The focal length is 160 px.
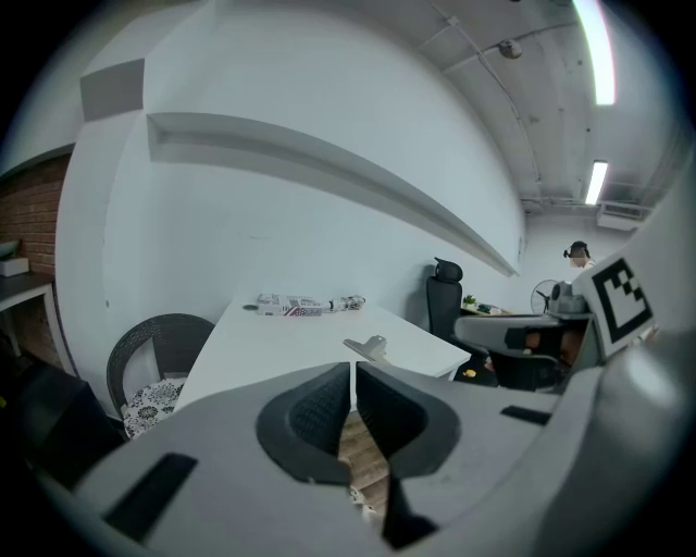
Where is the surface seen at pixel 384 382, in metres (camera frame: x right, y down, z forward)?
(0.018, 0.054, 0.076)

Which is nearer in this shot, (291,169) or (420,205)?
(291,169)

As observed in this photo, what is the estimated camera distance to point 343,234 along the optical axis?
0.847 m

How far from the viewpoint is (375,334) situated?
59.9 centimetres

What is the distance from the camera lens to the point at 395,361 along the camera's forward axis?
43.0 centimetres

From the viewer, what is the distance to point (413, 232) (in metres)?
1.088

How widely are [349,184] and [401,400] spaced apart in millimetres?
938

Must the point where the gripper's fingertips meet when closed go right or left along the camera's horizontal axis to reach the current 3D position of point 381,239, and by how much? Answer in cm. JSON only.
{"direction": "right", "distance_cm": 18.3}

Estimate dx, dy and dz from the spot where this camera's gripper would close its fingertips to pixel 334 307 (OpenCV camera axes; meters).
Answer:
(-0.080, 0.084, 0.656)

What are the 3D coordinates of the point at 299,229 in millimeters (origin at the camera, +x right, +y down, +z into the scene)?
(-236, -234, 740)

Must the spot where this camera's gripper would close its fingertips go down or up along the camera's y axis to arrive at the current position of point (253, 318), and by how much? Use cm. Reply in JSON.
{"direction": "down", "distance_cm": 8.9}

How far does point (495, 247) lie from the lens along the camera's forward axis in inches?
64.54

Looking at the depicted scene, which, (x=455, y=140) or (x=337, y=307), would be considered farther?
(x=455, y=140)

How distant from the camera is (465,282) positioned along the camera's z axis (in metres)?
1.613

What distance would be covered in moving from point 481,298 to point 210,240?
2.872 metres

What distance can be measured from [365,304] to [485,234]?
1.535m

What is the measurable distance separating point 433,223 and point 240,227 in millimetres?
1280

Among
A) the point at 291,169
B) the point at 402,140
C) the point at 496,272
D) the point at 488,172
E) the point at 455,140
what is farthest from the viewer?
the point at 496,272

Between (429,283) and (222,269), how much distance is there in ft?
3.795

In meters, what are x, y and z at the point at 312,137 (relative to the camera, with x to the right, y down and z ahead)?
(-0.150, -0.575, 0.540)

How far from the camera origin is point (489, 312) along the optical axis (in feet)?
4.830

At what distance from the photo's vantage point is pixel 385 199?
93.5 centimetres

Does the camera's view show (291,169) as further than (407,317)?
No

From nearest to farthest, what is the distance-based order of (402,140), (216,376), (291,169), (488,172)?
(216,376) → (291,169) → (402,140) → (488,172)

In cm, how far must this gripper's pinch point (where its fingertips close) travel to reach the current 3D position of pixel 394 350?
44.4

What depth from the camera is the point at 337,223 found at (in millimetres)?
822

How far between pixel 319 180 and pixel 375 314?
744mm
